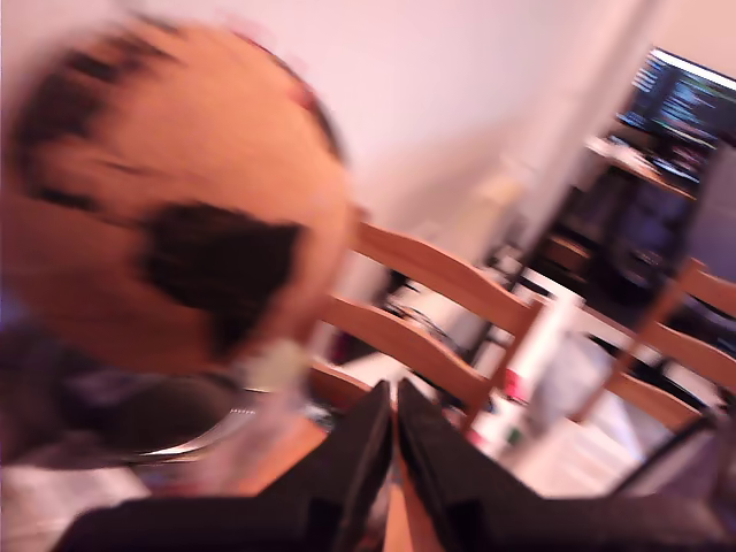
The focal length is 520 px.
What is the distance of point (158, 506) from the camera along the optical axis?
5.8cm

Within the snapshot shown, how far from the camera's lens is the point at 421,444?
0.096 metres

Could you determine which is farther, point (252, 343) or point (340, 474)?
point (252, 343)

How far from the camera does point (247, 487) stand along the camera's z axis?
1.762 ft

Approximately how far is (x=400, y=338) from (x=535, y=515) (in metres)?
0.787

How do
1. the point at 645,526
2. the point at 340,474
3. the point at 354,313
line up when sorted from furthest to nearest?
the point at 354,313, the point at 340,474, the point at 645,526

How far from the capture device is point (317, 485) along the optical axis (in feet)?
0.270

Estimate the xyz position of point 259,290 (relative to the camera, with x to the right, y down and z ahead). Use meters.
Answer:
(-0.072, 0.010, 0.334)

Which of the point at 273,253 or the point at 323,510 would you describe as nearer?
the point at 323,510

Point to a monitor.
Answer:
[680, 98]

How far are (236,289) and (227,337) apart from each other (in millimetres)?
38

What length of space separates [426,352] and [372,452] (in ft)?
2.423

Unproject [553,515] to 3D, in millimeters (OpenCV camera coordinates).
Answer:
(19, 25, 54)

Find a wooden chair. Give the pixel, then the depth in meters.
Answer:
(451, 276), 0.783 meters

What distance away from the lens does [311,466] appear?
0.089 metres

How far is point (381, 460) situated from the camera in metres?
0.103

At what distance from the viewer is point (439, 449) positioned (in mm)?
93

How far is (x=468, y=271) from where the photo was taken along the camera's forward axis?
0.770 meters
